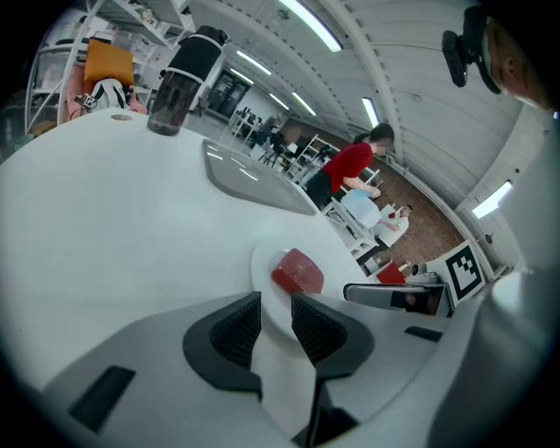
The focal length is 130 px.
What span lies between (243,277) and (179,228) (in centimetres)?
8.3

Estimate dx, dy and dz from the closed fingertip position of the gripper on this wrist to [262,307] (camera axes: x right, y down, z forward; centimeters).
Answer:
(-2.3, 2.4, 0.2)

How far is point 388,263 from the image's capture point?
242.9cm

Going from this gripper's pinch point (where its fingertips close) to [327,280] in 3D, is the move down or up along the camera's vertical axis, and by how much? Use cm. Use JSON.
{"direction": "down", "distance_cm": 4.6}

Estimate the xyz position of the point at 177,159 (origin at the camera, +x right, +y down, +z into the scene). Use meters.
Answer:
(-0.179, -0.114, 0.185)

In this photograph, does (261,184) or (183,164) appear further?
(261,184)

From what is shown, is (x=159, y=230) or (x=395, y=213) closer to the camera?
(x=159, y=230)

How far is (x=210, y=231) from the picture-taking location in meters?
0.141

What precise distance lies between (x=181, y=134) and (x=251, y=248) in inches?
14.16

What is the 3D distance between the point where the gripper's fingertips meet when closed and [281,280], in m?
0.033

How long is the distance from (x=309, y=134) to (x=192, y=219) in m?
6.287

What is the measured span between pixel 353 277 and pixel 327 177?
3.152ft

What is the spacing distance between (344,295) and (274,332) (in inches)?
4.42

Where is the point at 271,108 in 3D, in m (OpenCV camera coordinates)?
(-0.341, -5.344, 4.901)

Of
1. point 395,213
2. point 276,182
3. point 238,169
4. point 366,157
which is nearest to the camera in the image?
point 238,169

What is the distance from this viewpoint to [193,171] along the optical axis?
0.193m

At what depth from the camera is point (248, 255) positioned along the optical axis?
0.499ft

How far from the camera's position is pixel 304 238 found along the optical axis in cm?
27.9

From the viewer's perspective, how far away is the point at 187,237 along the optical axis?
0.117 m

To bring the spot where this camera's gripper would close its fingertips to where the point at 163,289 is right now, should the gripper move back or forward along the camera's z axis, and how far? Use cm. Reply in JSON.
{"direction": "back", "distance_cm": 3.5}

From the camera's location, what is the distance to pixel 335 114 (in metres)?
3.581

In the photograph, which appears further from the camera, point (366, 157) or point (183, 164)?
point (366, 157)

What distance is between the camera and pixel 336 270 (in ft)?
0.888

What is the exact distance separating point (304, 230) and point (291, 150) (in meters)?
3.060

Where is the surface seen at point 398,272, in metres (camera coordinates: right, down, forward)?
(2.671, 1.074, 2.277)

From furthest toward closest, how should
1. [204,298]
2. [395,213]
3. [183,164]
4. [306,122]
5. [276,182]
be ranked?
[306,122], [395,213], [276,182], [183,164], [204,298]

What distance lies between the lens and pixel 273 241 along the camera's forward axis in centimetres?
19.4
